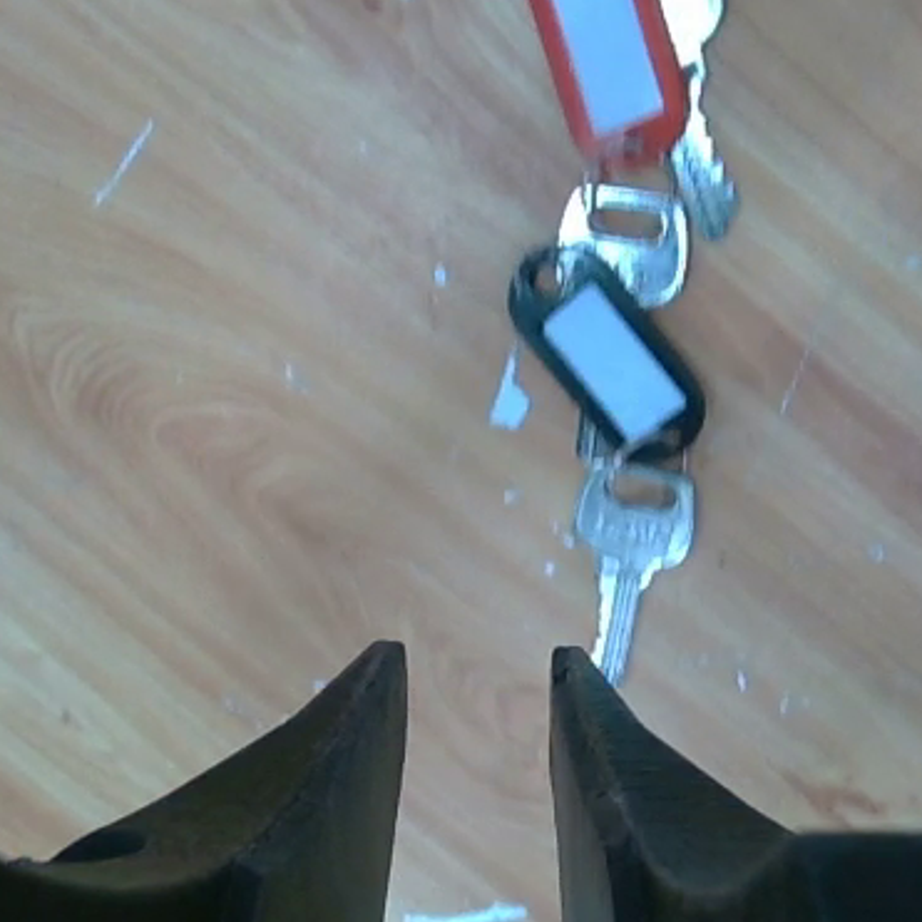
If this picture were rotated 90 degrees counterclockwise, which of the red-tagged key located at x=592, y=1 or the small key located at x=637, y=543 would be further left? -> the red-tagged key
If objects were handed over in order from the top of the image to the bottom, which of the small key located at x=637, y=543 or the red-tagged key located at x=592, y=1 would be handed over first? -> the red-tagged key
